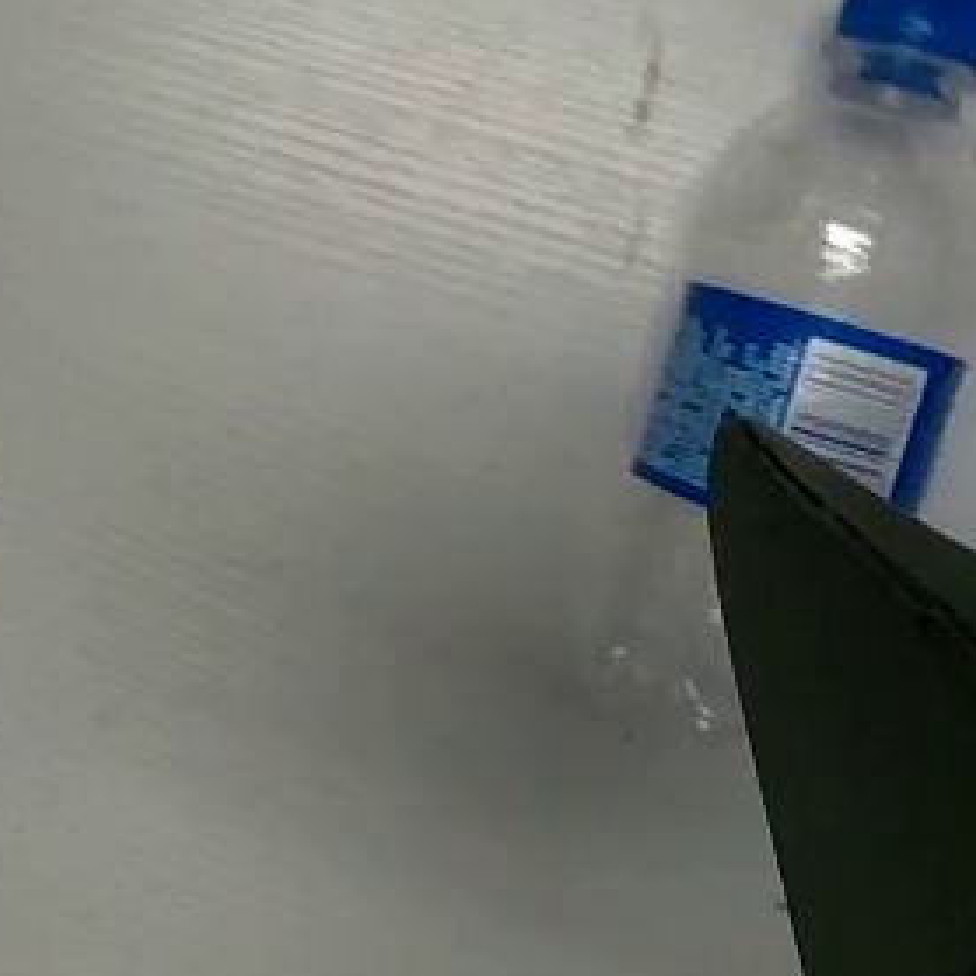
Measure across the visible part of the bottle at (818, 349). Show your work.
Actual span ≈ 5.4 cm
Endpoints: (679, 298), (951, 398)
Span in the image = √((951 - 679)² + (398 - 298)²) = 290 px
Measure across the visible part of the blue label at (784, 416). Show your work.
Actual span ≈ 5.2 cm
Endpoints: (663, 379), (930, 461)
Span in the image = √((930 - 663)² + (461 - 379)²) = 279 px
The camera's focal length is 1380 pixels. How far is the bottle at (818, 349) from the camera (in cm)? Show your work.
Distance from the camera = focal length × actual span / span in the image = 1380 × 5.4 / 290 = 25.7 cm
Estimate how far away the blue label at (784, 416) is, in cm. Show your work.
Distance from the camera = focal length × actual span / span in the image = 1380 × 5.2 / 279 = 25.7 cm
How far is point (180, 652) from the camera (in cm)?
33.0
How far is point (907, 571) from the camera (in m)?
0.10
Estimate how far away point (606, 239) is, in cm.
31.6
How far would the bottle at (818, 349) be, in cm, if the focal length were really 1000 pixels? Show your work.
Distance from the camera = focal length × actual span / span in the image = 1000 × 5.4 / 290 = 18.6 cm
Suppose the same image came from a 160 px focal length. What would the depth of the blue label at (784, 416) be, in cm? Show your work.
Distance from the camera = focal length × actual span / span in the image = 160 × 5.2 / 279 = 3.0 cm
